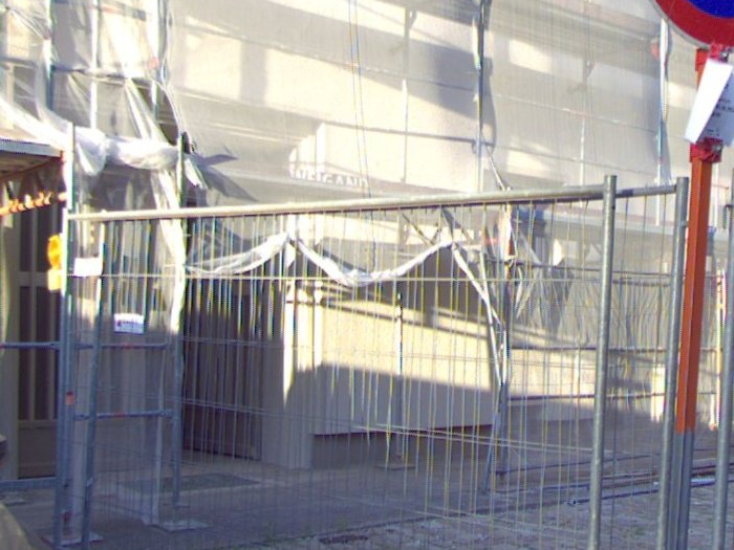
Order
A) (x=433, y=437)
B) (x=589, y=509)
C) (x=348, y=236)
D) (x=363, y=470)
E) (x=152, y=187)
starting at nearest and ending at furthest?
(x=152, y=187) → (x=589, y=509) → (x=363, y=470) → (x=348, y=236) → (x=433, y=437)

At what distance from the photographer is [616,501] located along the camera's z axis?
846 cm

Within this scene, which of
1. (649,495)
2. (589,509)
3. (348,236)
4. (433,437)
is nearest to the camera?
(589,509)

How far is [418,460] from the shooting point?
10.2m

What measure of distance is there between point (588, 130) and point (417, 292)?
317cm

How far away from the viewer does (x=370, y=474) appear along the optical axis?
9.35 m

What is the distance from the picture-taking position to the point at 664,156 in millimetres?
10800

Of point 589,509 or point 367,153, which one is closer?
point 589,509

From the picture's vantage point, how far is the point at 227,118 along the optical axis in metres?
9.60

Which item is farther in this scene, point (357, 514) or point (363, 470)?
point (363, 470)

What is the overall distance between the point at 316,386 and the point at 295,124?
94.5 inches

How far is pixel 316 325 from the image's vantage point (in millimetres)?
9970

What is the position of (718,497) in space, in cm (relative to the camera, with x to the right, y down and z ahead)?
(306, 186, 876)

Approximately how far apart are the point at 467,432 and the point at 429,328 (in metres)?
1.27

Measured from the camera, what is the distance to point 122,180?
6.94 m

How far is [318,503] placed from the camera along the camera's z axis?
7934 mm

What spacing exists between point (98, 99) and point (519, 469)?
185 inches

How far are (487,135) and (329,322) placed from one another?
7.40 ft

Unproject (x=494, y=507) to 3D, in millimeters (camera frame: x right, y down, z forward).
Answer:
(1005, 1753, 7987)

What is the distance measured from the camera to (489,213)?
29.2 ft

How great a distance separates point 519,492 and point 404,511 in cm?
130

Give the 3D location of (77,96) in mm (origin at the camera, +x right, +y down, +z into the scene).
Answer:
(-2354, -1389, 8845)

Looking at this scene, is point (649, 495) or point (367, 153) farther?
point (367, 153)
